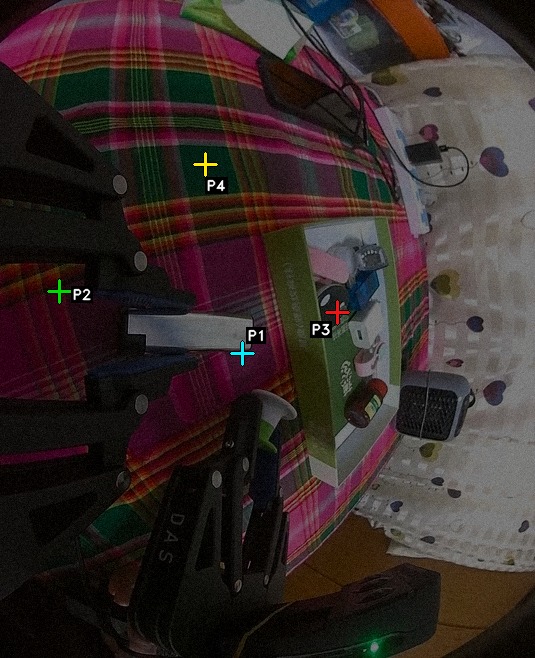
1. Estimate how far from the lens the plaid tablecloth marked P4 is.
~13.0 centimetres.
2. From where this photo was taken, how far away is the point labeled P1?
~16.2 centimetres.
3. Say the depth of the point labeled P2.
~9.2 centimetres.
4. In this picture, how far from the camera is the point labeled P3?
~17.9 centimetres.
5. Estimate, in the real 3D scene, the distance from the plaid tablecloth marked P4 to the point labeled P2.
~10.9 centimetres.
